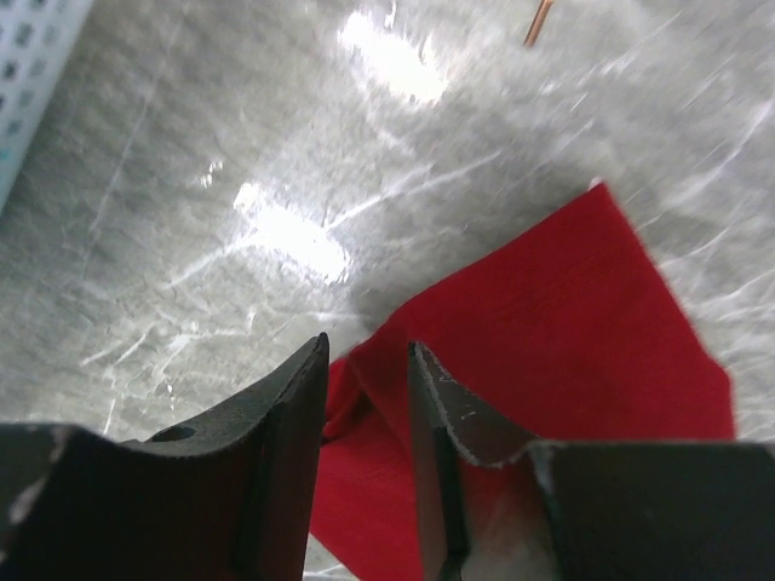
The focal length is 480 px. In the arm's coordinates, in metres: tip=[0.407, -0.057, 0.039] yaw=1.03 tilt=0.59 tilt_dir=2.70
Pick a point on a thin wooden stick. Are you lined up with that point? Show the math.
Thin wooden stick: pixel (530, 33)
Going straight down, the gripper lands at: (375, 321)
Gap right in the picture ≈ 0.046 m
Gap up in the picture ≈ 0.094 m
Picture right, in the arm's axes = (cos(yaw), sin(yaw)) = (cos(1.03), sin(1.03)) = (0.515, 0.857)
Picture up, in the arm's axes = (-sin(yaw), cos(yaw)) = (-0.857, 0.515)
Move = gap right × picture right + gap up × picture up = 0.046 × (0.515, 0.857) + 0.094 × (-0.857, 0.515) = (-0.057, 0.088) m
Goal = tip + move = (0.407, -0.057) + (-0.057, 0.088) = (0.350, 0.031) m
Length of the move = √((-0.057)² + 0.088²) = 0.105 m
Lined up (within 0.02 m)? 0.105 ≥ 0.02, so no
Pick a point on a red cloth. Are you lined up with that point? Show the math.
Red cloth: pixel (563, 327)
Going straight down, the gripper lands at: (375, 321)
Gap right in the picture ≈ 0.066 m
Gap up in the picture ≈ 0.002 m
Picture right, in the arm's axes = (cos(yaw), sin(yaw)) = (cos(1.03), sin(1.03)) = (0.515, 0.857)
Picture up, in the arm's axes = (-sin(yaw), cos(yaw)) = (-0.857, 0.515)
Move = gap right × picture right + gap up × picture up = 0.066 × (0.515, 0.857) + 0.002 × (-0.857, 0.515) = (0.032, 0.058) m
Goal = tip + move = (0.407, -0.057) + (0.032, 0.058) = (0.439, 0.001) m
Length of the move = √(0.032² + 0.058²) = 0.066 m
Lined up (within 0.02 m)? 0.066 ≥ 0.02, so no
